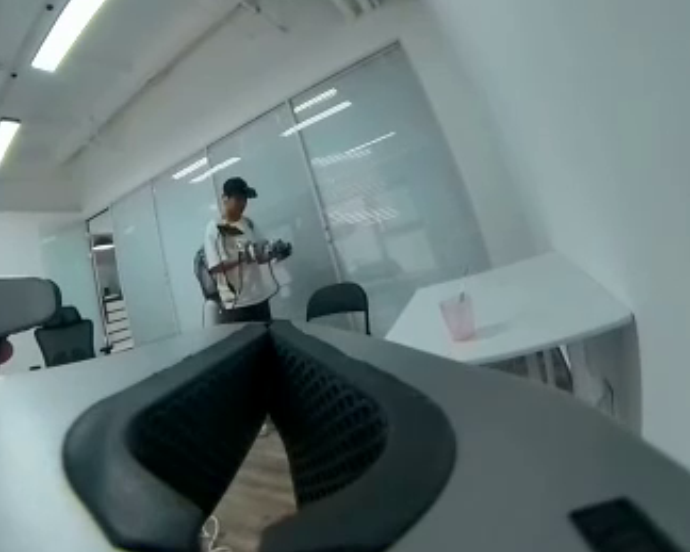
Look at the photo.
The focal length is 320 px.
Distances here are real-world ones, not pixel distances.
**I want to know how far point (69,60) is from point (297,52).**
2.29 meters

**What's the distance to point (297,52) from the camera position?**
2.25 meters

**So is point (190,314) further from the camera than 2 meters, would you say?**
yes

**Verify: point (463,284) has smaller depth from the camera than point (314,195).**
yes

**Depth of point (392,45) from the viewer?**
2.00 meters

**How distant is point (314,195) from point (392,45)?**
1.32 meters

